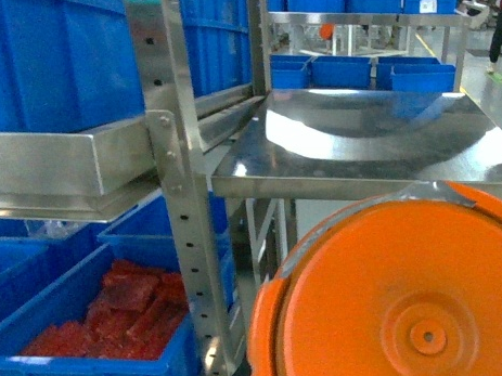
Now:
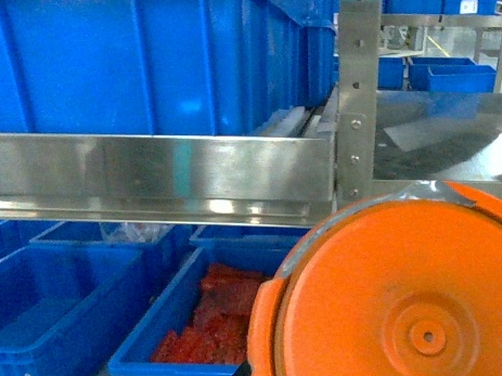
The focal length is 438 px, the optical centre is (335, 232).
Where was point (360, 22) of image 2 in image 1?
[145, 21]
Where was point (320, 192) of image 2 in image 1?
[93, 186]
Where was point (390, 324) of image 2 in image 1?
moved
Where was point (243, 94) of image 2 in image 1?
[12, 91]
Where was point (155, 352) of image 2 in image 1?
[27, 346]
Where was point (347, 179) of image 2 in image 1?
[168, 175]
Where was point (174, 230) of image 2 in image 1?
[89, 227]
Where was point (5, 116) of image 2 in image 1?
out of view
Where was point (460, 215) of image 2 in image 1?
moved
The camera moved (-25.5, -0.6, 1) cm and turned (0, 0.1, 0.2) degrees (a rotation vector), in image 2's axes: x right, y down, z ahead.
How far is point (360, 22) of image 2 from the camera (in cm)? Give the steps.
In image 1: (145, 21)
Lens distortion: small
Without the rotation = (145, 21) rotated by (0, -0.1, -0.2) degrees = (143, 22)
Disparity in x = 143 − 360 = -217 px
Pixels from centre = 143 − 335 = -192 px
Depth = (focal length × move right − pixels from centre × move ahead) ÷ disparity = (438 × (-25.5) − (-192) × 1) ÷ (-217) = (-11169 − (-192)) ÷ (-217) = -10977 ÷ (-217) = 50.6 cm
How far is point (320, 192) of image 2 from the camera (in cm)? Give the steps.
In image 1: (93, 186)
Lens distortion: small
Without the rotation = (93, 186) rotated by (0, -0.1, -0.2) degrees = (92, 187)
Disparity in x = 92 − 320 = -228 px
Pixels from centre = 92 − 335 = -243 px
Depth = (focal length × move right − pixels from centre × move ahead) ÷ disparity = (438 × (-25.5) − (-243) × 1) ÷ (-228) = (-11169 − (-243)) ÷ (-228) = -10926 ÷ (-228) = 47.9 cm
